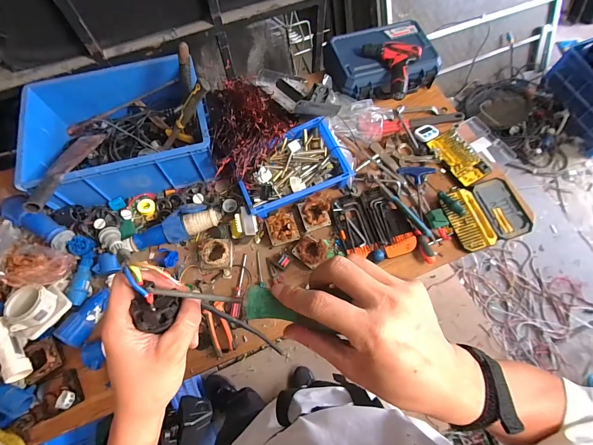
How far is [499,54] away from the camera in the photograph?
2096mm

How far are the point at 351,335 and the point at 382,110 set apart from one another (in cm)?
97.5

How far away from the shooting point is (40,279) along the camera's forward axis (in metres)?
0.764

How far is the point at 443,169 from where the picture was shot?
3.214ft

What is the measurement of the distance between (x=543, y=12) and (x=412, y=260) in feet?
7.378

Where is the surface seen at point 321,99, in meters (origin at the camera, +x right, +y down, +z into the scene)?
(0.079, -0.397, 1.004)

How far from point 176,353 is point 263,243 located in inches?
25.61

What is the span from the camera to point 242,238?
86.3 centimetres

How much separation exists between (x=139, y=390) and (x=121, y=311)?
0.206 feet

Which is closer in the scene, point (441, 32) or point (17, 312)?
point (17, 312)

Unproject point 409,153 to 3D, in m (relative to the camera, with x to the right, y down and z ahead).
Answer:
(0.373, -0.227, 1.025)

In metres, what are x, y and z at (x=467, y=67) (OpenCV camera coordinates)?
(1.112, -1.002, 2.018)

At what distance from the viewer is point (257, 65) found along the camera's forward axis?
1.445 metres

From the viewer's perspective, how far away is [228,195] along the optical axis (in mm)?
958

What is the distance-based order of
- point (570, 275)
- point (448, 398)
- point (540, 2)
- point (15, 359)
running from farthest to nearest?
point (540, 2) > point (570, 275) > point (15, 359) > point (448, 398)

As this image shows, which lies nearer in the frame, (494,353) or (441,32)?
(494,353)

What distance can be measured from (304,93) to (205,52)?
59.5 cm

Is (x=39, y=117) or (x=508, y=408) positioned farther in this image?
(x=39, y=117)

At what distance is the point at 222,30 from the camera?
1.014 m

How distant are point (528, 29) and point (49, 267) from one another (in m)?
2.904

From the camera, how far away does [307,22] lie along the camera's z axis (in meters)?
1.409

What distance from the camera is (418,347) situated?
20.5cm

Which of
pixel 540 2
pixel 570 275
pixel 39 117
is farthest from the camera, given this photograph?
pixel 540 2
